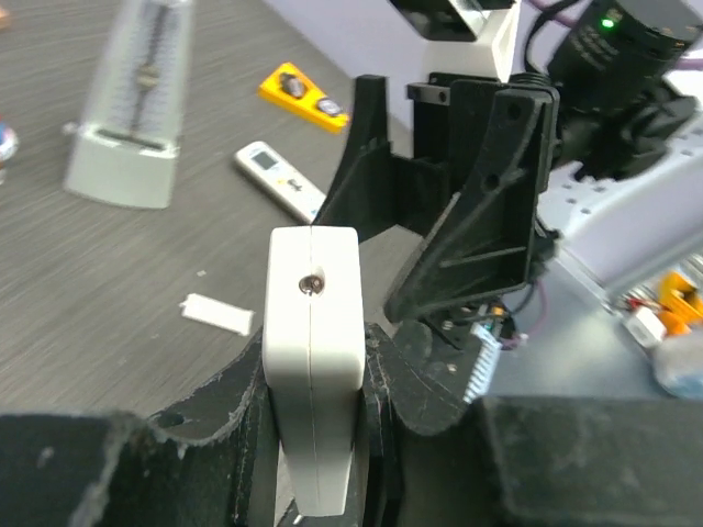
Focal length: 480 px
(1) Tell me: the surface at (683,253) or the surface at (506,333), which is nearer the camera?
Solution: The surface at (506,333)
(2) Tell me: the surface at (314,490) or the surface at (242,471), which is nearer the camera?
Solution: The surface at (242,471)
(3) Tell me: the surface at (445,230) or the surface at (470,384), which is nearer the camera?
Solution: The surface at (445,230)
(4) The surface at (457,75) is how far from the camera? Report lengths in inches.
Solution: About 10.5 in
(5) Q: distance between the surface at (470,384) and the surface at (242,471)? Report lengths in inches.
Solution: About 20.5 in
